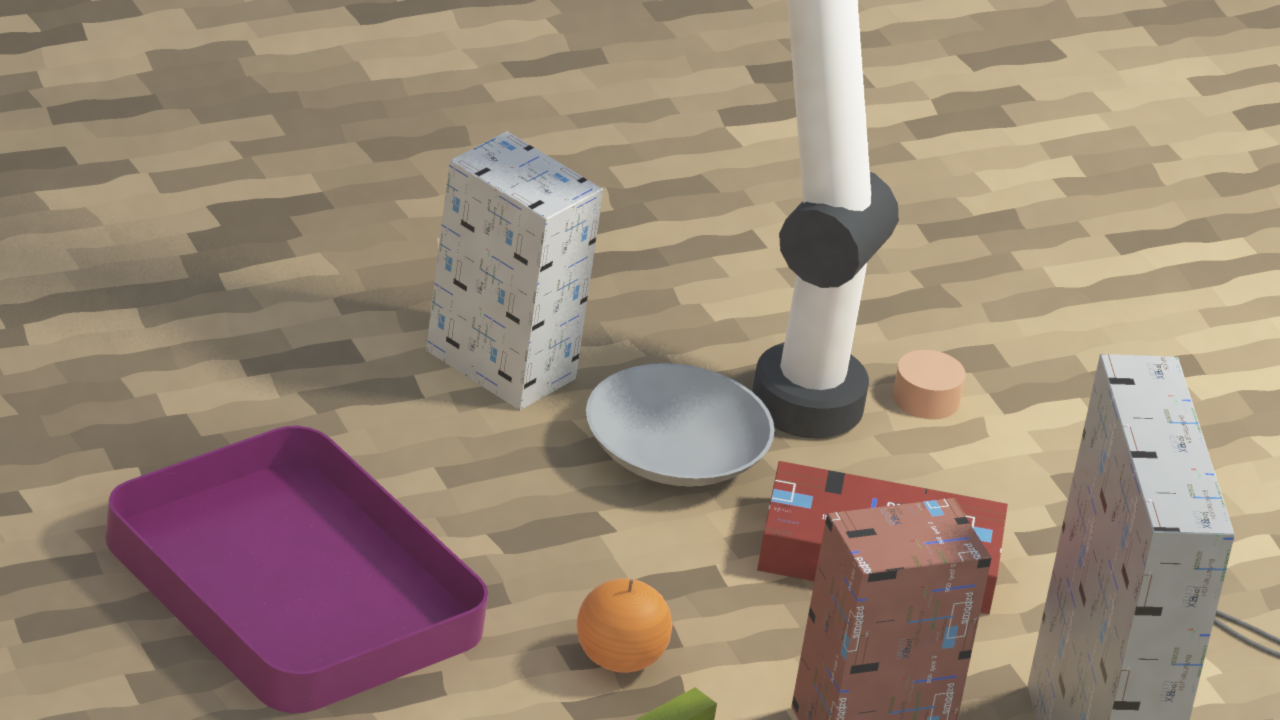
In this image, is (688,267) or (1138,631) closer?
(1138,631)

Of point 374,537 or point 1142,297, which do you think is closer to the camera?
point 374,537

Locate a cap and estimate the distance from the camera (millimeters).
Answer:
[928,384], 3887 millimeters

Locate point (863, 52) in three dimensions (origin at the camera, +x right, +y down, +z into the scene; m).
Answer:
(0.186, -0.257, 4.307)

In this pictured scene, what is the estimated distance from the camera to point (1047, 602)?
360.3 centimetres

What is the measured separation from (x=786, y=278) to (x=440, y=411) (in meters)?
0.343

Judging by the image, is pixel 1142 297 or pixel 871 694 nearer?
pixel 871 694

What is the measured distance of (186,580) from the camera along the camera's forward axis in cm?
362.7

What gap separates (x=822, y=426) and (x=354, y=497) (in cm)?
36.9

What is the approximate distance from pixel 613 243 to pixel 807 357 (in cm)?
26.2

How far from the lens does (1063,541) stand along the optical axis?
356.4 cm

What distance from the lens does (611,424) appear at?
3.823 metres

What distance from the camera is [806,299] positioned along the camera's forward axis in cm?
381.0

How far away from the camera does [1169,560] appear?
334.4cm

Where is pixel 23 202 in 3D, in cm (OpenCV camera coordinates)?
(-47.5, -12.1, 398.0)

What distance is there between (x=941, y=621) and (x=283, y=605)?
469mm

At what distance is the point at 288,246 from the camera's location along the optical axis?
13.045 feet

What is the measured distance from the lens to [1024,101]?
14.030 feet
